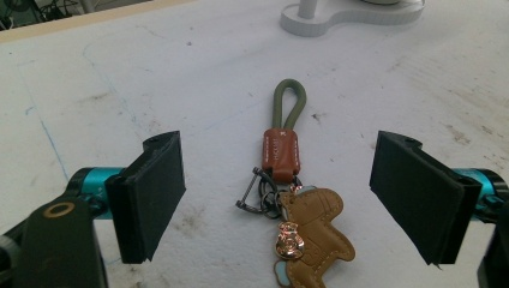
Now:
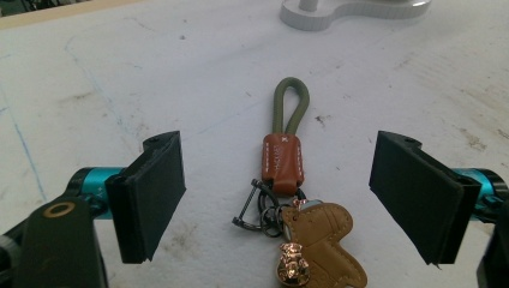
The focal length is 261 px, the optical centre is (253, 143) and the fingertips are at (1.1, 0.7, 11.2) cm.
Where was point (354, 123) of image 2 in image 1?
[348, 120]
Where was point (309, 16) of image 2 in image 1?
[306, 23]
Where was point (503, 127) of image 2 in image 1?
[487, 124]
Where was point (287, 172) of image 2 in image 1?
[285, 162]
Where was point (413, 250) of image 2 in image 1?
[404, 237]
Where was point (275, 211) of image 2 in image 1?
[274, 196]
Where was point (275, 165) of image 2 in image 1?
[274, 156]
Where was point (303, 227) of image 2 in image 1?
[298, 209]
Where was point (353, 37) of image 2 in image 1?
[349, 42]
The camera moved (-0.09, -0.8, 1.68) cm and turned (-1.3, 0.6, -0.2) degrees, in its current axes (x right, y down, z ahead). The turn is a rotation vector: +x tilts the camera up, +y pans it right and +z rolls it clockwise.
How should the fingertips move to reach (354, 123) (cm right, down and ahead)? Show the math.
Same point in image 1: (348, 120)
Lens distortion: small
Corrected for the turn = (348, 120) rotated by (1.3, -0.6, 0.2) degrees = (345, 114)
Shift in x = 345 − 354 = -9 px, too small to triangulate
Estimated depth ≈ 19.1 cm
Right of the camera = (x − centre x) × depth ÷ focal length = (354 − 253) × 19.1 ÷ 261 = 7.4 cm
Down from the camera = (y − centre y) × depth ÷ focal length = (123 − 143) × 19.1 ÷ 261 = -1.5 cm
Offset = (right, down, depth) − fingertips = (7.4, -1.5, 19.1) − (1.1, 0.7, 11.2) = (6.3, -2.2, 7.9) cm
Would closing now pinch that exact spot? no
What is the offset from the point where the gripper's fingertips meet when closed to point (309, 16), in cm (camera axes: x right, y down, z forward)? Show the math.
Same point in image 1: (306, 23)
Lens distortion: small
Corrected for the turn = (306, 23) rotated by (1.3, -0.6, 0.2) degrees = (304, 16)
Shift in x = 304 − 309 = -5 px, too small to triangulate
Estimated depth ≈ 27.1 cm
Right of the camera = (x − centre x) × depth ÷ focal length = (309 − 253) × 27.1 ÷ 261 = 5.8 cm
Down from the camera = (y − centre y) × depth ÷ focal length = (16 − 143) × 27.1 ÷ 261 = -13.2 cm
Offset = (right, down, depth) − fingertips = (5.8, -13.2, 27.1) − (1.1, 0.7, 11.2) = (4.7, -13.9, 15.9) cm
Would closing now pinch that exact spot? no
